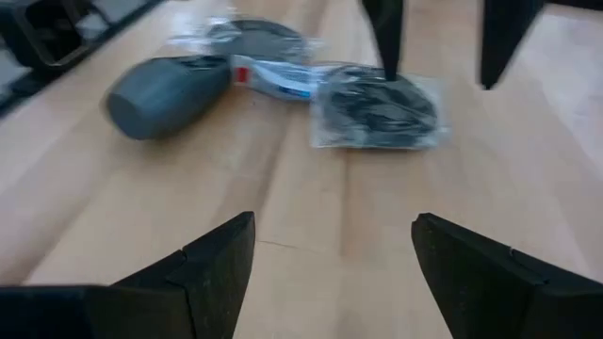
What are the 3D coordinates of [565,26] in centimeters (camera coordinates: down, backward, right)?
(-20.7, -43.4, 37.4)

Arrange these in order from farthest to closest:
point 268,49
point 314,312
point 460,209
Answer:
point 268,49
point 460,209
point 314,312

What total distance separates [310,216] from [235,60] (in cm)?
13.8

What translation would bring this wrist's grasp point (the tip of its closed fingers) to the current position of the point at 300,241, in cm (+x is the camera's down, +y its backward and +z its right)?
(1.8, -5.4, -1.2)

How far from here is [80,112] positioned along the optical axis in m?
0.212

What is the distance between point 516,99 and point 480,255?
283 mm

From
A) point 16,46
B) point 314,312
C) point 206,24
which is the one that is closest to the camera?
point 314,312

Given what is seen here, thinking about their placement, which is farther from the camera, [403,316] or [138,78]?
[138,78]

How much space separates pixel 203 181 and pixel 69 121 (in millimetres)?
107

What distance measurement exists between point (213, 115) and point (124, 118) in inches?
2.55

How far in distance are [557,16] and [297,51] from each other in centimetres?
44.4

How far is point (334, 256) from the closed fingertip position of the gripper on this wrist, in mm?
57

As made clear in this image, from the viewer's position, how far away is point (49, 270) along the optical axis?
0.458ft

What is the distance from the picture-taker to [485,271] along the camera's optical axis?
2.76 inches

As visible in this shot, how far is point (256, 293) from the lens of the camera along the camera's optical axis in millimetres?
143

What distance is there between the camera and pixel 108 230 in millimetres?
156

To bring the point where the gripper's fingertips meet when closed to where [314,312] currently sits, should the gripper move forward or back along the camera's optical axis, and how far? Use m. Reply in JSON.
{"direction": "forward", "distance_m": 0.031}

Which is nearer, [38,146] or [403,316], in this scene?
[403,316]

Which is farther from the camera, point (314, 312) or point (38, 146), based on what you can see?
point (38, 146)

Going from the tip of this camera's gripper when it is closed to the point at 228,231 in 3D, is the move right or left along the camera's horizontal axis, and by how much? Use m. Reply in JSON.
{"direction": "left", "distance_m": 0.032}

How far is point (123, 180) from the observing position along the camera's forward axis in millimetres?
178

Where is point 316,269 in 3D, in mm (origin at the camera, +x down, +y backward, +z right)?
(49, -154, 7)

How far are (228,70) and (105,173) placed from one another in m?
0.109

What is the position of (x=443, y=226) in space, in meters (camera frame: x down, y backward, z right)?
(0.016, -0.091, 0.042)

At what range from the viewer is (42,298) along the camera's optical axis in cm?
3.6

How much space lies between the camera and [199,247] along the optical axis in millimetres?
77

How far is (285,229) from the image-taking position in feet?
0.550
